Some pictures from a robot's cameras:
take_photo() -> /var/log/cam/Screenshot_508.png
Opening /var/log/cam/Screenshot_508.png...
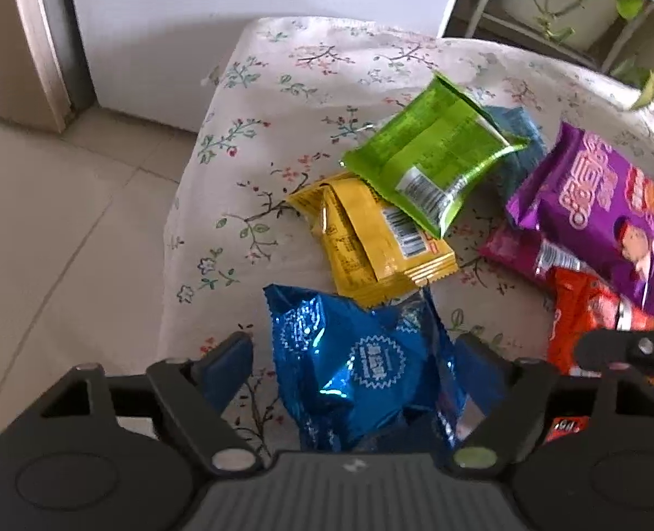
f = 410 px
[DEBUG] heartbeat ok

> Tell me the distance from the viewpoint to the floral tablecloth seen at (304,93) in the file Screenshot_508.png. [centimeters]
I'd say 28.6 centimetres.
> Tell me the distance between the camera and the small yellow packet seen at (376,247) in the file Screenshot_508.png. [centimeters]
It's 20.0 centimetres away.
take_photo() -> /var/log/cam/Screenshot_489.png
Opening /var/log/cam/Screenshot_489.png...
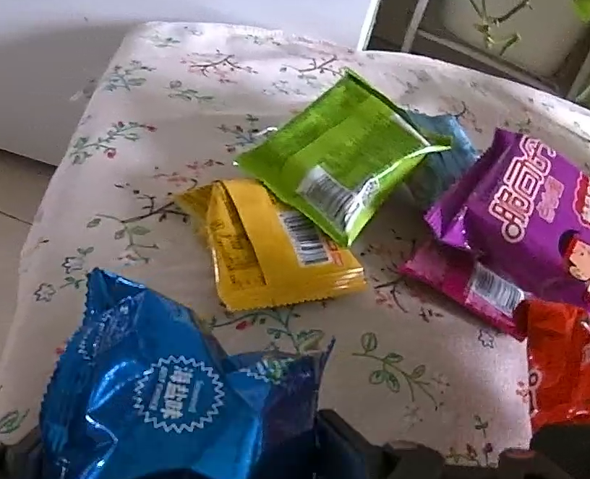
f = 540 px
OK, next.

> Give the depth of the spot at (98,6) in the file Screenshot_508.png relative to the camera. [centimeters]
Looks like 42.5 centimetres.
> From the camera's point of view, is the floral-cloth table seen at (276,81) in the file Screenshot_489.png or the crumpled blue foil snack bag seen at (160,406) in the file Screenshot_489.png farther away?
The more distant is the floral-cloth table.
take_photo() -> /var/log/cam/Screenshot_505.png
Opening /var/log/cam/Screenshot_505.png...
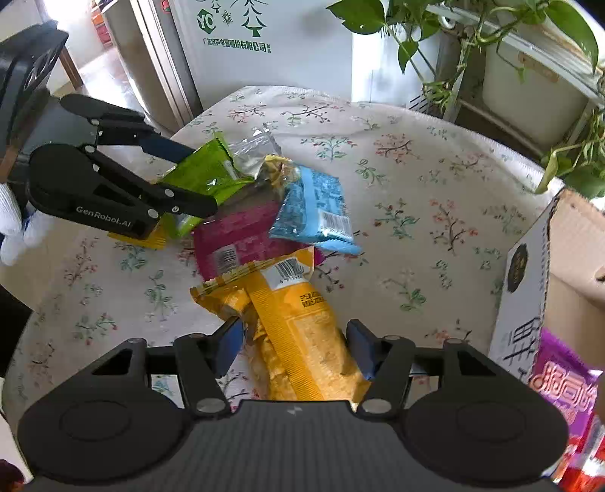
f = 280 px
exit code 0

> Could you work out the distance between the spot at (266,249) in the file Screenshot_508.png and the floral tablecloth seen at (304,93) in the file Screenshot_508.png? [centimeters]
Straight line: 14.1 centimetres.
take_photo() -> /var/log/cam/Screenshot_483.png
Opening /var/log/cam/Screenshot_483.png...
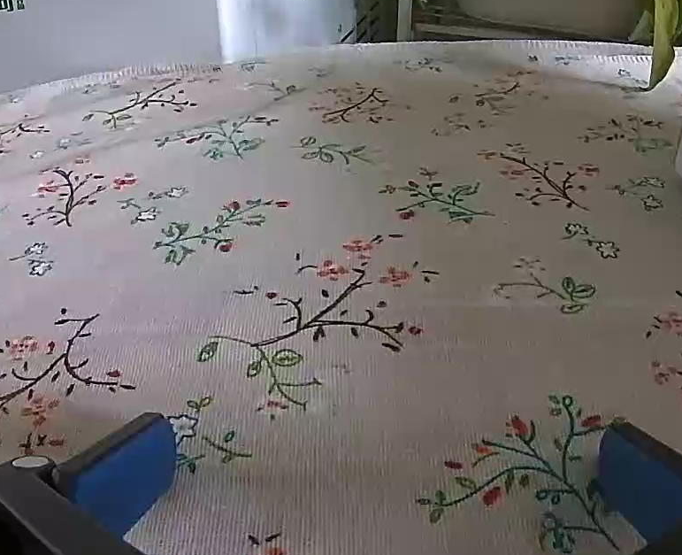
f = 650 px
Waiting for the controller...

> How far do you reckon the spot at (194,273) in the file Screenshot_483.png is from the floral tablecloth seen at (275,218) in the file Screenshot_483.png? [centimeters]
Approximately 4.2 centimetres.
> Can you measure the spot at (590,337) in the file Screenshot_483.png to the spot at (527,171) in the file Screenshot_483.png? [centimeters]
roughly 10.6 centimetres
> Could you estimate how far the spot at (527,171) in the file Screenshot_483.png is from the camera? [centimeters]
It's roughly 26.8 centimetres from the lens.
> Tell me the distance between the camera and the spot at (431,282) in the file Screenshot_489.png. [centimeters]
I'd estimate 25.1 centimetres.
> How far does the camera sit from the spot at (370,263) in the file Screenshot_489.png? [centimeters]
Looks like 26.0 centimetres.
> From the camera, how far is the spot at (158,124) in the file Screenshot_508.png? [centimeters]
63.1 centimetres from the camera.
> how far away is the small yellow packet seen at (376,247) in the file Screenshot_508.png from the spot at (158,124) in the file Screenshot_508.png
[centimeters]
I'd say 58.0 centimetres.
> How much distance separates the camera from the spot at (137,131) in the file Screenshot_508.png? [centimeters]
It's 62.1 centimetres away.
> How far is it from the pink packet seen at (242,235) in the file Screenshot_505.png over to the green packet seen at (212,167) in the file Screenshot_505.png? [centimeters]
The distance is about 6.2 centimetres.
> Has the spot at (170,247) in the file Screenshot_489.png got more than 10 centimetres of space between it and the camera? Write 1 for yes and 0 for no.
1
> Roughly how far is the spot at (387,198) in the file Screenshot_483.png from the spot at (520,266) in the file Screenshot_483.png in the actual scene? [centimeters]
Straight line: 6.2 centimetres.
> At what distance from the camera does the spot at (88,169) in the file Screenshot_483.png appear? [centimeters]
Its depth is about 28.0 centimetres.
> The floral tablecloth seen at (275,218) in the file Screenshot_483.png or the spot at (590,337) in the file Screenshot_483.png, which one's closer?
The spot at (590,337) in the file Screenshot_483.png, I think.
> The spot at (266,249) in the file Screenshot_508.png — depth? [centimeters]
Its depth is about 21.2 centimetres.
